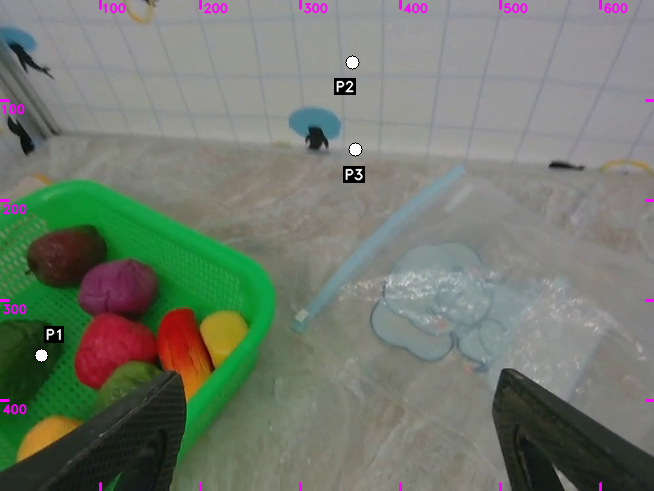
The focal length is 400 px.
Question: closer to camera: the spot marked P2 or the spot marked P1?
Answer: The spot marked P1.

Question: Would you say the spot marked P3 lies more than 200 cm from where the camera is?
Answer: No.

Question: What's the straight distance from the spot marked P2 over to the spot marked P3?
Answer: 14.4 cm.

